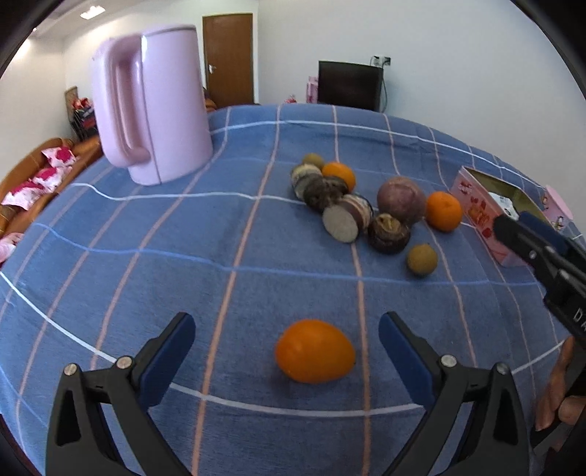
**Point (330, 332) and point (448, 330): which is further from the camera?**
Point (448, 330).

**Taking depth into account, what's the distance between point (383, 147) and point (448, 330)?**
279 mm.

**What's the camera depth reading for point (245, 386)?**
103 mm.

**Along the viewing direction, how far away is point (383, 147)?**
296 mm.

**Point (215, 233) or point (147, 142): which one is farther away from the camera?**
Point (147, 142).

